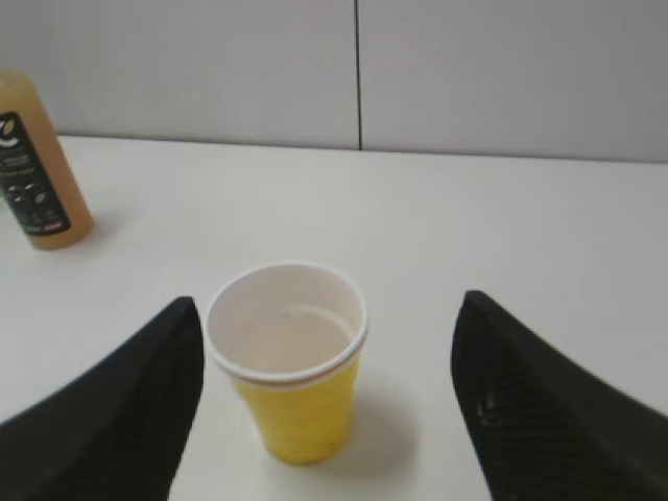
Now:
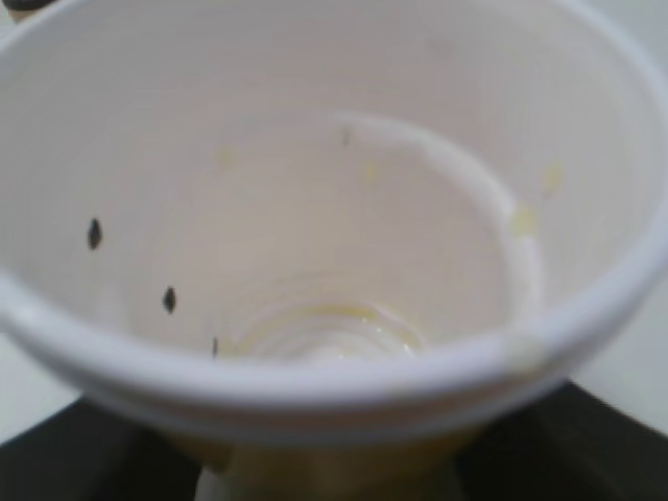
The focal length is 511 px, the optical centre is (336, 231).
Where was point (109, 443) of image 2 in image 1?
on the gripper
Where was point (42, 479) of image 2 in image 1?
on the gripper
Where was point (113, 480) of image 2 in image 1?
on the gripper
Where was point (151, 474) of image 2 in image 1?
on the gripper
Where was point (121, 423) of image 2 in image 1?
on the gripper
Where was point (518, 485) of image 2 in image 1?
on the gripper
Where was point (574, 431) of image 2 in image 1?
on the gripper
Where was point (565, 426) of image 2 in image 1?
on the gripper
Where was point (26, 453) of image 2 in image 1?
on the gripper
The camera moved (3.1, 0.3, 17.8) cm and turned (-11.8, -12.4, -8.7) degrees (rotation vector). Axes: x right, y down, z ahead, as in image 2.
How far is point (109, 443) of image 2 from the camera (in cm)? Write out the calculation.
Same point in image 1: it moves with the camera, so can't triangulate
Depth ≈ 6.8 cm
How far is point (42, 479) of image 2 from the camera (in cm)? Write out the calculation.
Same point in image 1: it moves with the camera, so can't triangulate
Depth ≈ 5.6 cm
